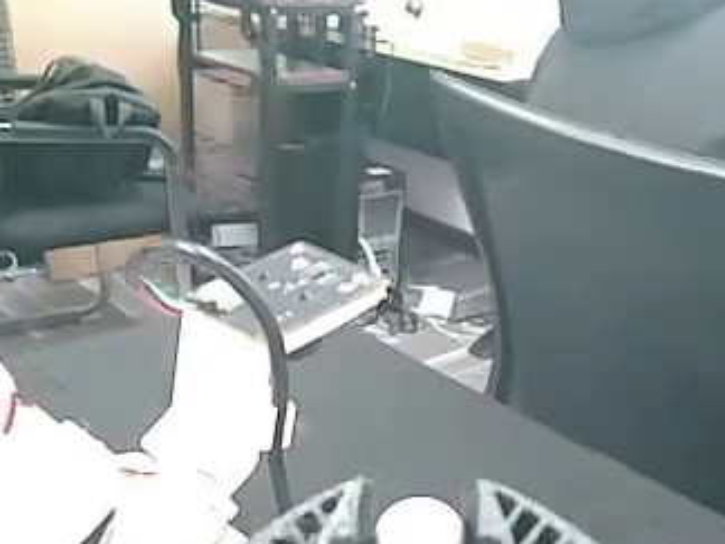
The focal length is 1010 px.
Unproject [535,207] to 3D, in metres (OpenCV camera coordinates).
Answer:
(0.141, -0.053, 0.818)

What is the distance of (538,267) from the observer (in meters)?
0.84

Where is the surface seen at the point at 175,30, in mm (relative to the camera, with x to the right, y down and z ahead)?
(-426, -556, 2442)

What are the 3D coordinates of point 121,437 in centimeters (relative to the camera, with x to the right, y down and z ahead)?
(-14.7, 10.3, 64.1)

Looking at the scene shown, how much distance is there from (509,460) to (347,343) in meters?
0.18

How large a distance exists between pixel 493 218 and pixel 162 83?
1.73 meters

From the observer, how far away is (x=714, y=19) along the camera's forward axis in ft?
2.55

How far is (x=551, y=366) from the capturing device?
87.3 cm

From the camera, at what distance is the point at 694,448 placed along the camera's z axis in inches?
31.34

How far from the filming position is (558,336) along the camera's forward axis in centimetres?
85.6

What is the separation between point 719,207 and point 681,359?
0.13 meters

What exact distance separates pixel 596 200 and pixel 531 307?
0.428 ft

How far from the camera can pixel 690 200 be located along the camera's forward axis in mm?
722

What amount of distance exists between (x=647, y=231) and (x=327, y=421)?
29.1 cm

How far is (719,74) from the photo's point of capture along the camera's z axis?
0.76m

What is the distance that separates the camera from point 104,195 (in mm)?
2016

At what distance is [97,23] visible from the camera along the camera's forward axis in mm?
2370

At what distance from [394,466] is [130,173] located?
153.5cm
